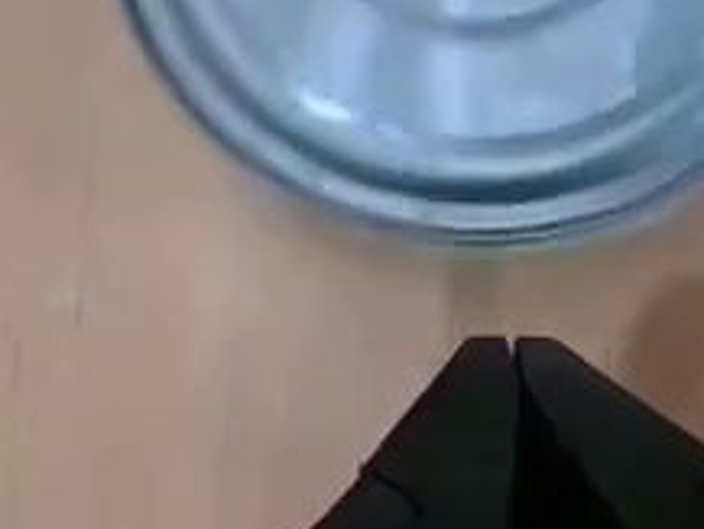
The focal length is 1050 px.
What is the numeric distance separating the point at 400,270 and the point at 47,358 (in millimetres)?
50

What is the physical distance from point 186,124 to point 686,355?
7.4cm

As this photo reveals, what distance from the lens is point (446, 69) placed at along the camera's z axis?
11.7cm

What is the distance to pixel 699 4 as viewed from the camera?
0.377 ft

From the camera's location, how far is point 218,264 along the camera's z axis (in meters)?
0.145

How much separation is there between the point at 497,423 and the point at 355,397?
58 mm

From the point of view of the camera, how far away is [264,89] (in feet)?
0.378

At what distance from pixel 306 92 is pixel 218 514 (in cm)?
5.8

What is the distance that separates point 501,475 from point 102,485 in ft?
0.272

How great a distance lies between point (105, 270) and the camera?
0.482 ft

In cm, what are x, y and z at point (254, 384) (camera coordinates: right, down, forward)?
(-1.3, 1.6, 14.2)

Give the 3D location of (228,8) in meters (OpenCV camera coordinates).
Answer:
(-0.013, -0.028, 0.114)

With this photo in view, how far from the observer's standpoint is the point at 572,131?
0.117 meters

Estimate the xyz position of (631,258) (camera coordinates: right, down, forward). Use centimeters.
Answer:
(3.7, -0.1, 13.6)

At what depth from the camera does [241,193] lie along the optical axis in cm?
14.5

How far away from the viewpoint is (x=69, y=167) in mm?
150

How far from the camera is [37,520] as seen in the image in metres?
0.144
